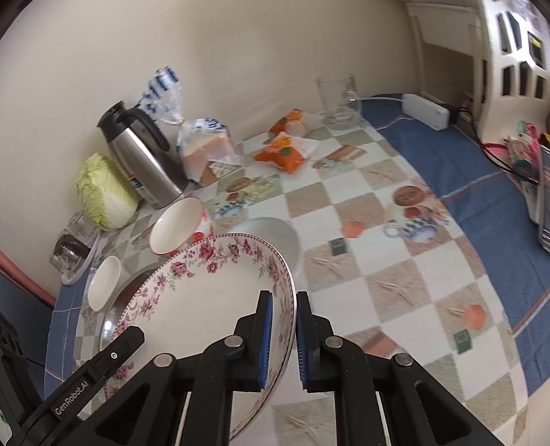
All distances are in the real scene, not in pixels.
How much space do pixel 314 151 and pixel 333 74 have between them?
25.2cm

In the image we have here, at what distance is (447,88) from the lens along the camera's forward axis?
455mm

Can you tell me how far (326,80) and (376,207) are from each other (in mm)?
316

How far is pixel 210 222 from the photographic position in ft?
1.184

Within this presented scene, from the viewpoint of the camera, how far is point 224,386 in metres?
0.052

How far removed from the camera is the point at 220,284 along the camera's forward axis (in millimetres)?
187

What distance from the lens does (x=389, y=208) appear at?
297 mm

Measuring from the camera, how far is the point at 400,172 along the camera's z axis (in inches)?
13.00

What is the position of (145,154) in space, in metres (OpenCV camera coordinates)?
(-0.292, -0.160, 0.442)

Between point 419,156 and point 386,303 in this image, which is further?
point 419,156

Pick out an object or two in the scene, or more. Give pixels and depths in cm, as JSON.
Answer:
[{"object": "table", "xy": [406, 272], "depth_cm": 23.3}, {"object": "plain white bowl", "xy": [275, 235], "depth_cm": 28.6}]

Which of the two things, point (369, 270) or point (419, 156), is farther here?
point (419, 156)

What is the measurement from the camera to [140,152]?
43.5 centimetres

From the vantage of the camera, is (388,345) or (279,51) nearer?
(388,345)

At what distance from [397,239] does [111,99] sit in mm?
705

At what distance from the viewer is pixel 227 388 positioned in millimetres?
53

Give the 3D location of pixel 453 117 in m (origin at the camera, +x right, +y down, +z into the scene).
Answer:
(0.393, -0.245, 0.355)

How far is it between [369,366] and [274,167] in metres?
0.420
